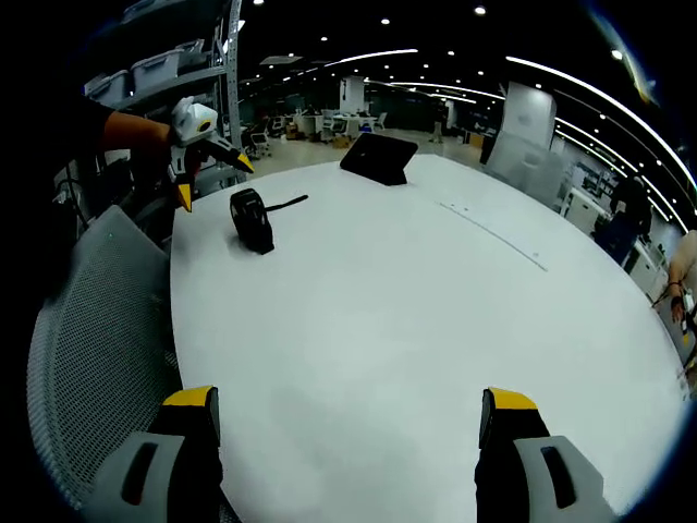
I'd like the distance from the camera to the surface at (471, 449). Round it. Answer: About 14 centimeters.
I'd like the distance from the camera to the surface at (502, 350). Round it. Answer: About 22 centimeters.
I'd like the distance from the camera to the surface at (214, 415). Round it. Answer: About 8 centimeters.
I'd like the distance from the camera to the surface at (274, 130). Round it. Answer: About 421 centimeters.
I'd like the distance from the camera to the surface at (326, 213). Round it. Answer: About 42 centimeters.
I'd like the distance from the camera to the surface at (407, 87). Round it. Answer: About 432 centimeters.
